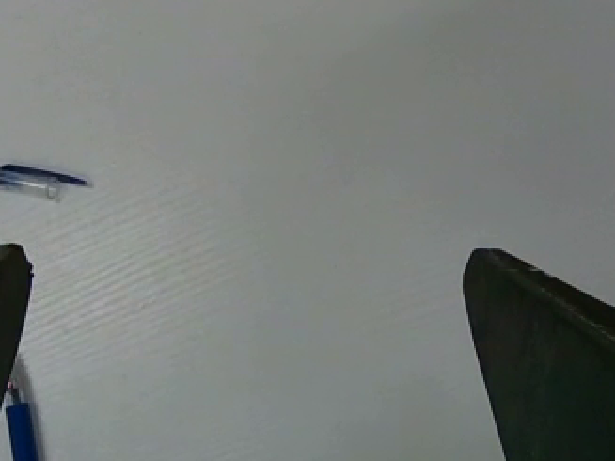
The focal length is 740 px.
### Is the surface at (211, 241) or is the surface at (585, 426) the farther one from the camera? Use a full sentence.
Of the surface at (211, 241) and the surface at (585, 426), the more remote from the camera is the surface at (211, 241).

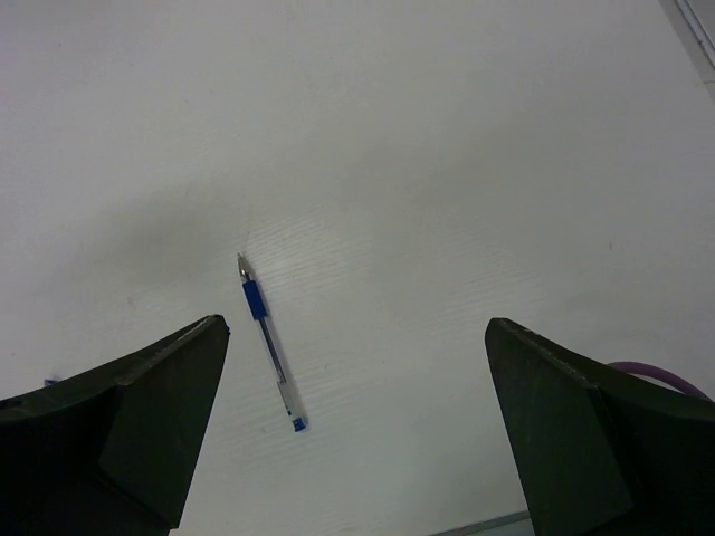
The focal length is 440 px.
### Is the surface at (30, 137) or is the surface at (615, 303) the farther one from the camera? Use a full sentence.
Of the surface at (30, 137) and the surface at (615, 303), the more remote from the camera is the surface at (30, 137).

